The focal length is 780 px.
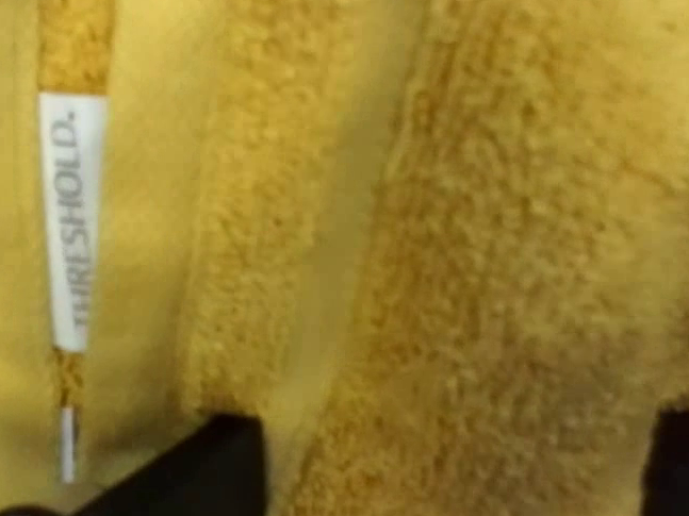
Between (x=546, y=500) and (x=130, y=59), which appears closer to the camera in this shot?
(x=130, y=59)

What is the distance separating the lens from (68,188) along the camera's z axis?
0.420ft

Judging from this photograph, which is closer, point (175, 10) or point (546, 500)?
point (175, 10)

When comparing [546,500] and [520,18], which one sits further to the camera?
[546,500]

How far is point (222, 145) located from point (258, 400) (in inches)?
1.81

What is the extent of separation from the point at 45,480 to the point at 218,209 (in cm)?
6.1

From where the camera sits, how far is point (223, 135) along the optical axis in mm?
129

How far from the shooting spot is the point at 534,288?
0.132 metres

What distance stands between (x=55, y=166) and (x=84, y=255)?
16 millimetres

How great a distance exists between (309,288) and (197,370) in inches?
1.00

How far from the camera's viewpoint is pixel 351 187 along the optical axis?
13.2cm

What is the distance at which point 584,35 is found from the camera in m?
0.124

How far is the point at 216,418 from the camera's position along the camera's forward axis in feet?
0.446

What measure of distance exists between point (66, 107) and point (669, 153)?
9.7 cm

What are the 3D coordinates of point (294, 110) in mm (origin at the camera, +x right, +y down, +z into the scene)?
(-8, -24, 128)

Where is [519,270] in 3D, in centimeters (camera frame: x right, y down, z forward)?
(2.9, 0.2, 13.2)

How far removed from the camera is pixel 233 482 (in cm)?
12.6

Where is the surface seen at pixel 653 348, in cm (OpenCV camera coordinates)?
(5.3, 1.6, 13.9)

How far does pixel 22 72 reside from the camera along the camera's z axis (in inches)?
4.87

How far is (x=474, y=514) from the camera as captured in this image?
0.473 feet

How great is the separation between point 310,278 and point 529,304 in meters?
0.037
